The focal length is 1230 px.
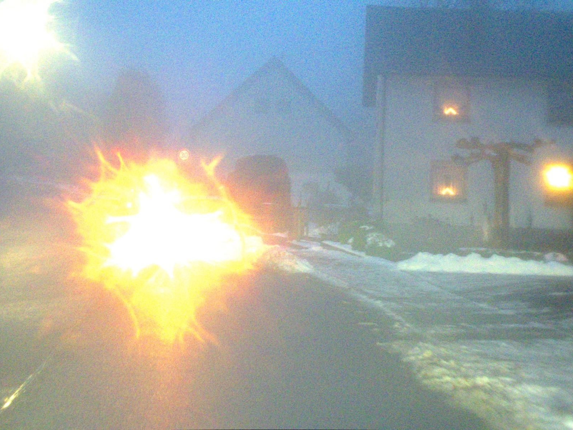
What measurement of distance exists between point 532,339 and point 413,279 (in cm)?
784

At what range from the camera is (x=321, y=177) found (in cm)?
6760

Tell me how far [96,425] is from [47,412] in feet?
1.88

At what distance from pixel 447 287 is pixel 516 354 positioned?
25.0 ft

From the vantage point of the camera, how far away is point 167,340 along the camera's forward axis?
42.9ft

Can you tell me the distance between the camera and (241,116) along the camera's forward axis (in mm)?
73411

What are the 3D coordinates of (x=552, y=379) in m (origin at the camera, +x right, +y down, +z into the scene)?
(2.22, 1.36, 10.27)

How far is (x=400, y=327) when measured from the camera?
1384 centimetres

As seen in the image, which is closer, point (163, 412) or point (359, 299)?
point (163, 412)

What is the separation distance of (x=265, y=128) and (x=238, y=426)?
65598 mm

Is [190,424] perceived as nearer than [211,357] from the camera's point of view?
Yes

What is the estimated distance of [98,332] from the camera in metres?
13.3

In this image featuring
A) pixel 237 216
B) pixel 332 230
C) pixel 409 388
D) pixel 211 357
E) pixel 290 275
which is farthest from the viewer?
pixel 332 230

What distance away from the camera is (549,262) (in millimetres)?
25251

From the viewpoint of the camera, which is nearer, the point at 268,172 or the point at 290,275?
the point at 290,275

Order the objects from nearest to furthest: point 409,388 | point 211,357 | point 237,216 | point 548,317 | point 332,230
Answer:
point 409,388
point 211,357
point 548,317
point 237,216
point 332,230

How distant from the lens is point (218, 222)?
20955 mm

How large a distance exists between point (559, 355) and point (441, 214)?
3015cm

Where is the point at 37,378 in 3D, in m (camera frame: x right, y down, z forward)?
(-2.07, 1.35, 10.19)

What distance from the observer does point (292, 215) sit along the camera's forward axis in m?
40.0

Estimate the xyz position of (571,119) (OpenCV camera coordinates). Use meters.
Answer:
(9.70, -3.22, 41.98)

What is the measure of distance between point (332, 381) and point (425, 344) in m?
2.36

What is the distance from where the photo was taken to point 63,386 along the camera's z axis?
31.5 feet
